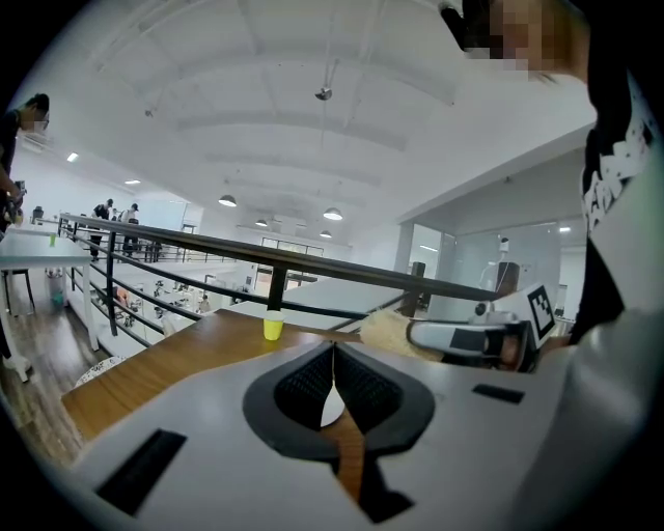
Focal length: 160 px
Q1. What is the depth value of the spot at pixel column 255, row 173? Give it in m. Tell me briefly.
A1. The spot at pixel column 255, row 173 sits about 3.89 meters away.

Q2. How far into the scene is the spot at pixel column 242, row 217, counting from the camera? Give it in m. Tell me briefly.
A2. Its depth is about 4.88 meters.

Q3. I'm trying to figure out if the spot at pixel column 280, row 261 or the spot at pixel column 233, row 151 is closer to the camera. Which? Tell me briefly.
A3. That's the spot at pixel column 280, row 261.

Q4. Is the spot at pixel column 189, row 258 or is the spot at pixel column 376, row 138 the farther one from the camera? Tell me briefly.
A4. That's the spot at pixel column 189, row 258.

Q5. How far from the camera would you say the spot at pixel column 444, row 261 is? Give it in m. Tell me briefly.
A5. 3.36 meters.

